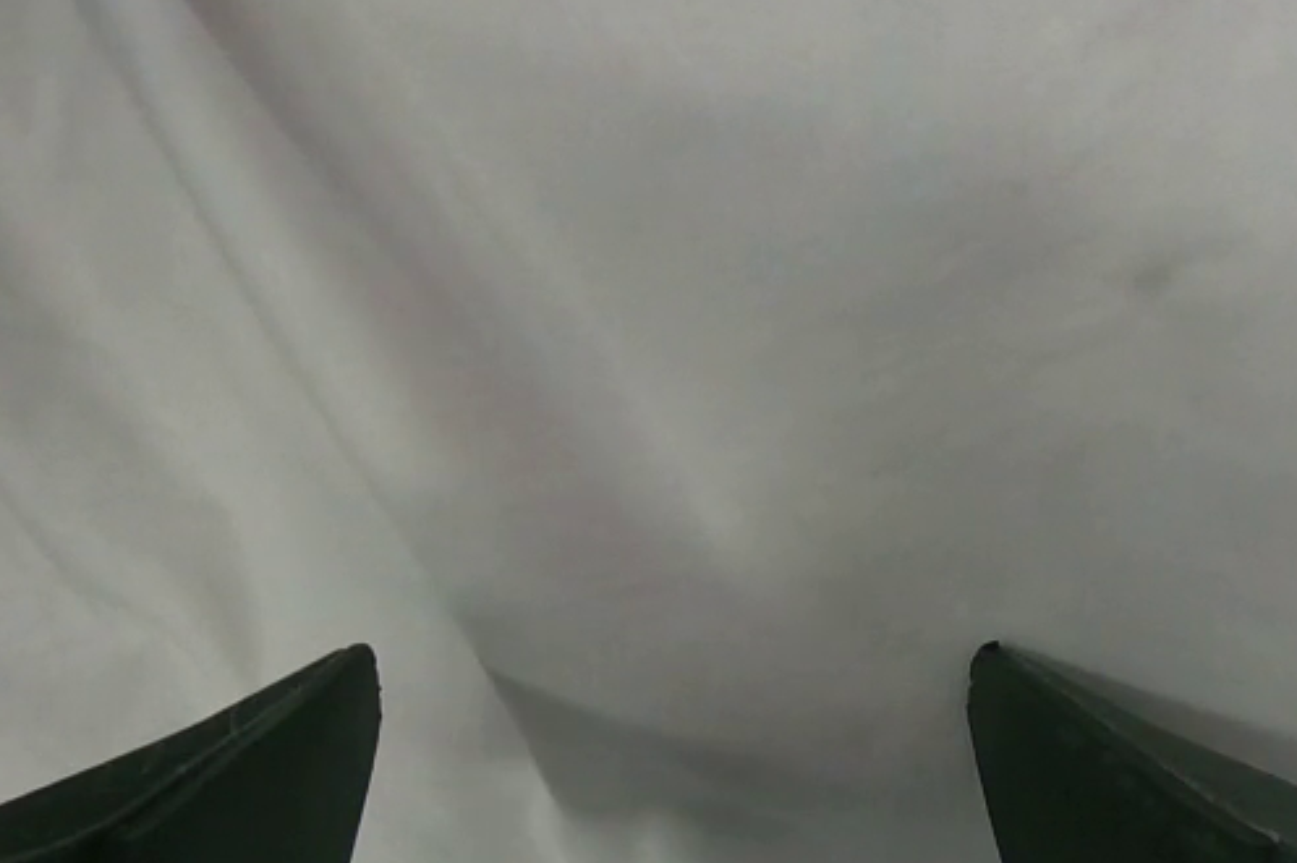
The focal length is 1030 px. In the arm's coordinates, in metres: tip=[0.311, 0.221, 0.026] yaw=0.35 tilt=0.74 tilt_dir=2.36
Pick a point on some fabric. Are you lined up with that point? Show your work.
Fabric: pixel (675, 325)
Spot straight below the gripper: (708, 645)
Offset right in the image ≈ -0.005 m
Offset up in the image ≈ 0.050 m
Image right, in the arm's axes = (cos(yaw), sin(yaw)) = (cos(0.35), sin(0.35)) = (0.939, 0.343)
Image up, in the arm's axes = (-sin(yaw), cos(yaw)) = (-0.343, 0.939)
Move = offset right × image right + offset up × image up = -0.005 × (0.939, 0.343) + 0.050 × (-0.343, 0.939) = (-0.022, 0.045) m
New position = tip + move = (0.311, 0.221) + (-0.022, 0.045) = (0.289, 0.266) m
Length of the move = √((-0.022)² + 0.045²) = 0.050 m
Lined up (within 0.02 m)? 0.050 ≥ 0.02, so no
